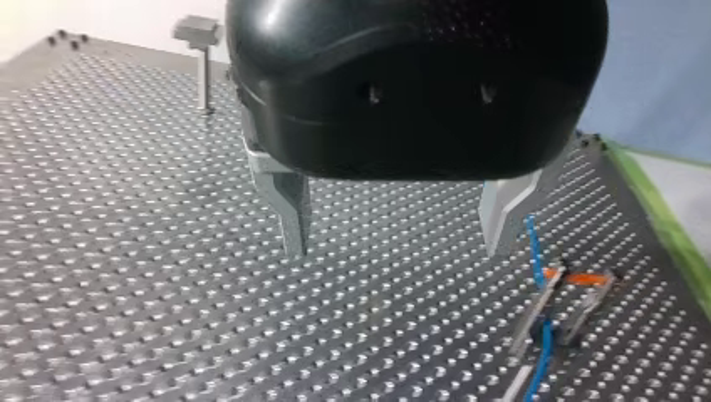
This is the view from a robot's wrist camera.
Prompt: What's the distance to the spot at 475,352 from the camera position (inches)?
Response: 15.8in

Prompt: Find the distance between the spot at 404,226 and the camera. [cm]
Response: 51.6cm

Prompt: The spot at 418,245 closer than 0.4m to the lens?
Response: no

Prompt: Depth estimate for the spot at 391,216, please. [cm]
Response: 52.4cm

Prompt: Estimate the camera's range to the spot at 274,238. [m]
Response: 0.467m

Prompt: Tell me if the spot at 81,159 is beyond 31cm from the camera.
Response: yes

